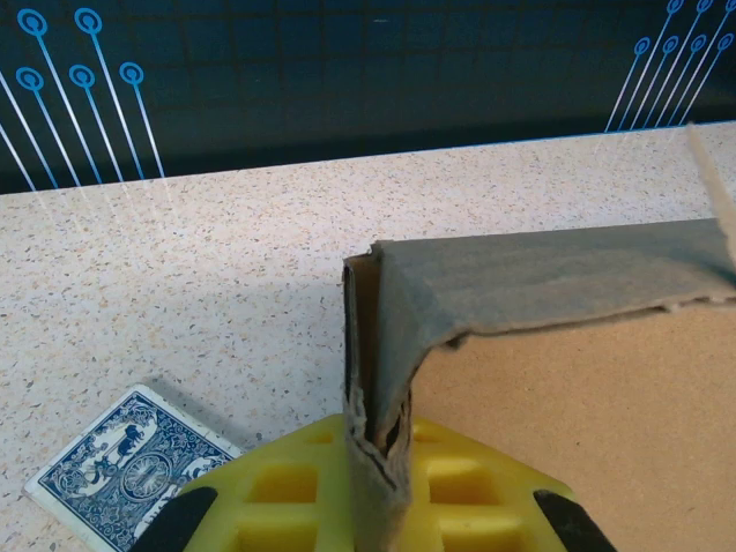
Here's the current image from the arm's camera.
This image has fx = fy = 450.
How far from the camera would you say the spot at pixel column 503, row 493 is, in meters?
0.062
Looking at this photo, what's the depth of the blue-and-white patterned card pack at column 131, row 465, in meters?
0.208
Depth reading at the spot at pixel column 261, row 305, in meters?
0.306
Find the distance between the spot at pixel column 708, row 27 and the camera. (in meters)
0.477
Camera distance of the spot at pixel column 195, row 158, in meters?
0.425
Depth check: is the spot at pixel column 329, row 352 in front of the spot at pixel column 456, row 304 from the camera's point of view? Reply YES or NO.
NO
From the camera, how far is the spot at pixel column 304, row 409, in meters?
0.253
